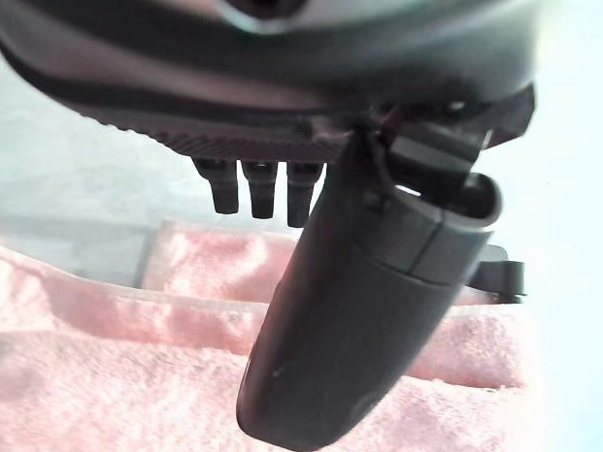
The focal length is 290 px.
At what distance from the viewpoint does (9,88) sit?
0.23 meters

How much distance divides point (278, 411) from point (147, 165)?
215 millimetres

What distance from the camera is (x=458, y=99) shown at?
52 mm

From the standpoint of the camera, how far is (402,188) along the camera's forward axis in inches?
2.04

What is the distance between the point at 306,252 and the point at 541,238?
0.25m

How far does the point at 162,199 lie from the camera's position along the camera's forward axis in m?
0.23

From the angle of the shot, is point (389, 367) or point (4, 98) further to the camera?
point (4, 98)

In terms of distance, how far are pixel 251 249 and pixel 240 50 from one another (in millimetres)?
168

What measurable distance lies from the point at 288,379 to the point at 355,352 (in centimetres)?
2.0

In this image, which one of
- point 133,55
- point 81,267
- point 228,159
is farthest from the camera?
point 81,267

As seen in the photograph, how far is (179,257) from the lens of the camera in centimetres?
20.4

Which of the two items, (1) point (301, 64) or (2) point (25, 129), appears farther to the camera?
(2) point (25, 129)

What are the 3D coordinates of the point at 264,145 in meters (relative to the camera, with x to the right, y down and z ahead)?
(-0.009, -0.020, 0.072)

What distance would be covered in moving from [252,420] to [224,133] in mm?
79

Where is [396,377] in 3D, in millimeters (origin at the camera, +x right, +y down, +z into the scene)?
(21, 34, 65)

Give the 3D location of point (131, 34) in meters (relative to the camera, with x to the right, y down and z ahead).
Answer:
(-0.025, -0.029, 0.044)

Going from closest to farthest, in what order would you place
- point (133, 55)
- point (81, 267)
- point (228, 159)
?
point (133, 55) < point (228, 159) < point (81, 267)

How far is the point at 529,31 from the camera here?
0.05 metres

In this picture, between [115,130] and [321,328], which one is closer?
[321,328]

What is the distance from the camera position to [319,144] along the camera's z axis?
6.6cm

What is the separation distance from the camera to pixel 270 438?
0.269 ft

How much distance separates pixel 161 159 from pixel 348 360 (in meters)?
0.22

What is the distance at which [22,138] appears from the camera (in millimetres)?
229
